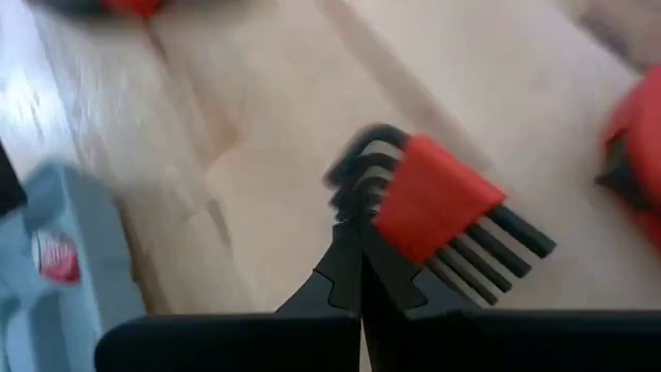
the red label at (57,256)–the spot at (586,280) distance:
7.5 inches
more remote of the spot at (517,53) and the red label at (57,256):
the red label at (57,256)
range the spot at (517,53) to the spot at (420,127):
1.4 inches
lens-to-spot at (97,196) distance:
5.5 inches
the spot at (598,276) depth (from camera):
3.3 inches
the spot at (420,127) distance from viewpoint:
4.2 inches
